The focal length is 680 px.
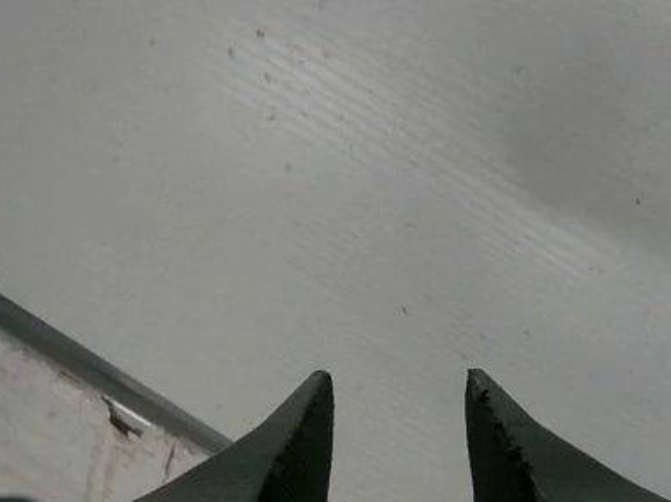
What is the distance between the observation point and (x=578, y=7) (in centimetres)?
22.1

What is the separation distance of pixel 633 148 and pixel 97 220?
0.774 ft

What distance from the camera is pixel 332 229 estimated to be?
28.2cm

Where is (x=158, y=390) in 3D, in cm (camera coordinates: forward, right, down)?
(34.9, -8.8, 7.0)

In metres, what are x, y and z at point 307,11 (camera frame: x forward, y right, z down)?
(0.258, -0.010, -0.088)

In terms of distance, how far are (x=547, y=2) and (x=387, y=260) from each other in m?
0.11

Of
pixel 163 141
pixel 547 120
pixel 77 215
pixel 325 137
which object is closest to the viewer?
pixel 547 120

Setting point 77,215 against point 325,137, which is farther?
point 77,215

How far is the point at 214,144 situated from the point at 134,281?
83 millimetres

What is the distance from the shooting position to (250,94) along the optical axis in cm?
27.8

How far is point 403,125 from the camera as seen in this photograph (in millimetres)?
257

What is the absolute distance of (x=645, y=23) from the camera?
0.701 feet

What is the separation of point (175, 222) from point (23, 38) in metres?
0.10

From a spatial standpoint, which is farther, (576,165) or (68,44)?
(68,44)

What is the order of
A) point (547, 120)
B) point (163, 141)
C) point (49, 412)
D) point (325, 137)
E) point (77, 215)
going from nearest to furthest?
point (547, 120) < point (325, 137) < point (163, 141) < point (77, 215) < point (49, 412)

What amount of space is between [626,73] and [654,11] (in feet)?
0.07

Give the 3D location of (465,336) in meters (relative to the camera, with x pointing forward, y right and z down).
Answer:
(0.272, 0.053, 0.035)

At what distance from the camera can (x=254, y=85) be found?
10.88 inches

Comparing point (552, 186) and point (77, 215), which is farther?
point (77, 215)

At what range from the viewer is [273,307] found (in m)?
0.30

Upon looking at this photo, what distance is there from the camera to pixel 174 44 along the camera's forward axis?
0.28 m

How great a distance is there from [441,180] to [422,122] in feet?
0.07

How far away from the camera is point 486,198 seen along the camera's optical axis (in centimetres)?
25.2
